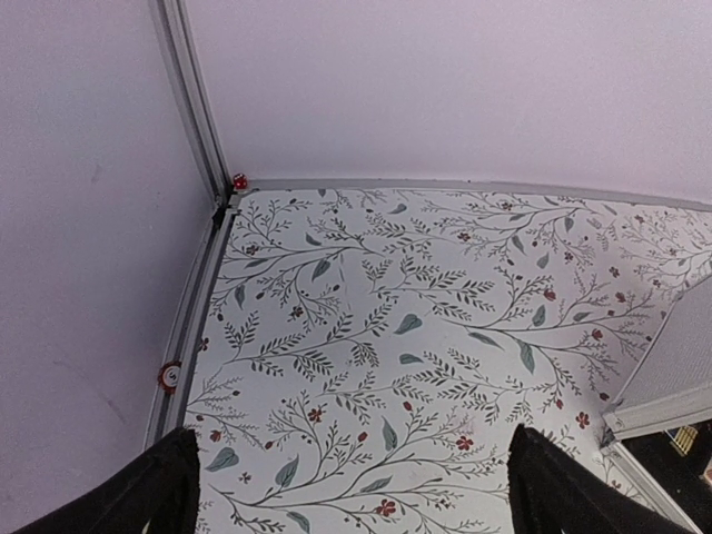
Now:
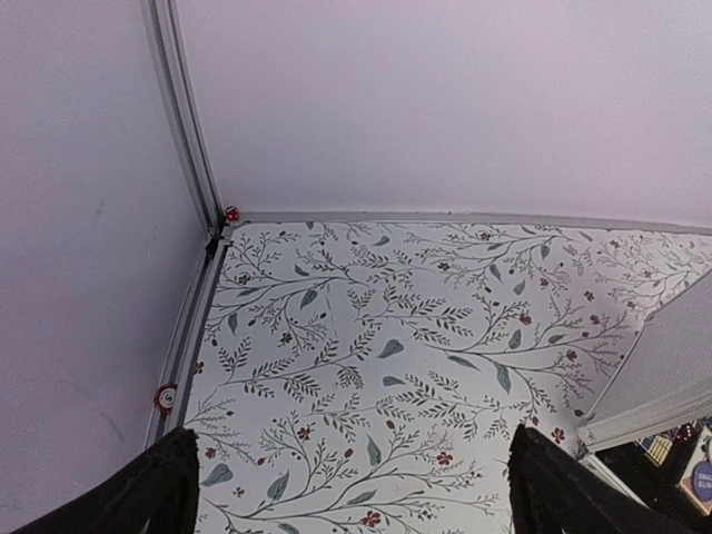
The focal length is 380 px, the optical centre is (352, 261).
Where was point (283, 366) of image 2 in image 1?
[293, 342]
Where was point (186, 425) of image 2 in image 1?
[189, 408]
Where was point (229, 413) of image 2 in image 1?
[235, 393]
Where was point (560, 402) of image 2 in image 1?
[585, 384]
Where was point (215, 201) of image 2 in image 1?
[222, 170]
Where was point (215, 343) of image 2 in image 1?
[221, 317]
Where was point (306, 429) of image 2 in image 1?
[317, 411]
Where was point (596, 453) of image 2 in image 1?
[623, 441]
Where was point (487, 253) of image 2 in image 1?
[509, 223]
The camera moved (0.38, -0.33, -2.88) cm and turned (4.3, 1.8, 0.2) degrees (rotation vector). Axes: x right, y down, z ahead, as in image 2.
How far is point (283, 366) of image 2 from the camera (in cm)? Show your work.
Match in image 1: (293, 342)
Lens distortion: small
Without the rotation = (293, 342) rotated by (-4.3, -1.8, -0.2) degrees = (280, 373)
Parallax in y = 373 - 366 = 7 px, too small to triangulate
Depth: about 39.2 cm
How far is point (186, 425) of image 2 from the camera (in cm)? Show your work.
Match in image 1: (189, 408)
Lens distortion: too large to triangulate
Depth: about 34.2 cm
